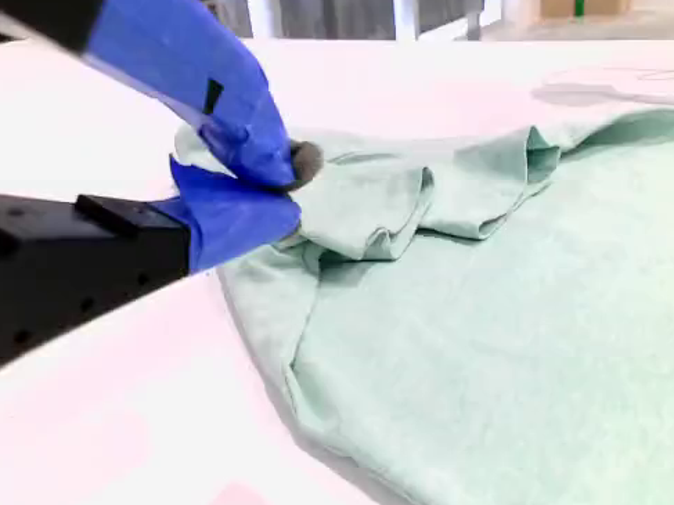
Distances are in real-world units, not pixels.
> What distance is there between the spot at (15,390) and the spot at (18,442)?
0.024 m.
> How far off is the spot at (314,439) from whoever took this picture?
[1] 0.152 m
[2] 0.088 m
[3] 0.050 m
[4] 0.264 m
1
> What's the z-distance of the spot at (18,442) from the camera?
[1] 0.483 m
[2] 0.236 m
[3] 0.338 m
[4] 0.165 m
4
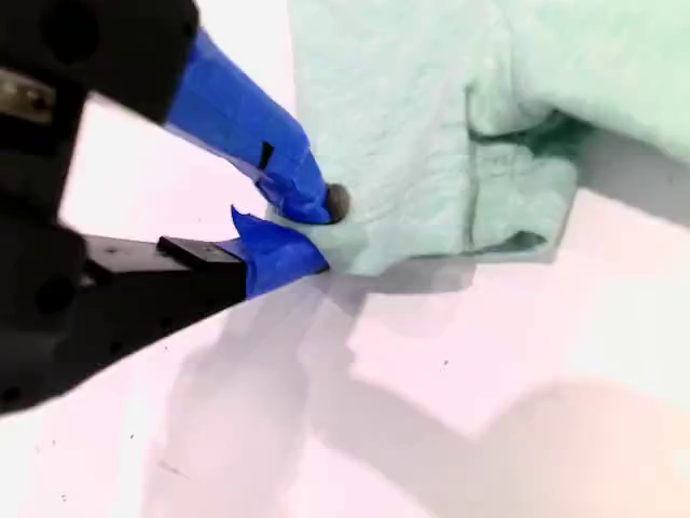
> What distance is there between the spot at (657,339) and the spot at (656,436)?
0.018 m.
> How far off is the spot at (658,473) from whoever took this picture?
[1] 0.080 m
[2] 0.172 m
1
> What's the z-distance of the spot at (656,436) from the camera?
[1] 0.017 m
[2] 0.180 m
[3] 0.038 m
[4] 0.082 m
4
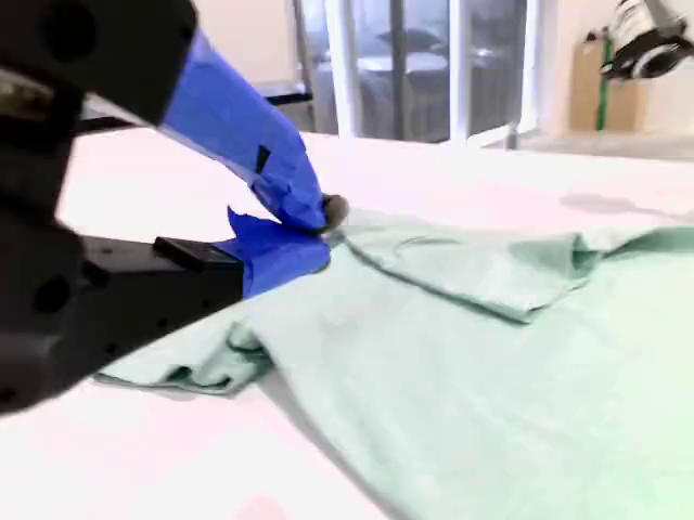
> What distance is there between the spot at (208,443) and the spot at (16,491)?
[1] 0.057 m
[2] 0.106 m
1
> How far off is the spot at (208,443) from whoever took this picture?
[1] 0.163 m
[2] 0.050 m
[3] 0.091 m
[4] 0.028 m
1
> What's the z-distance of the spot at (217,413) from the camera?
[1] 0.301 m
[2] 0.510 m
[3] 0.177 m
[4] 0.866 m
3
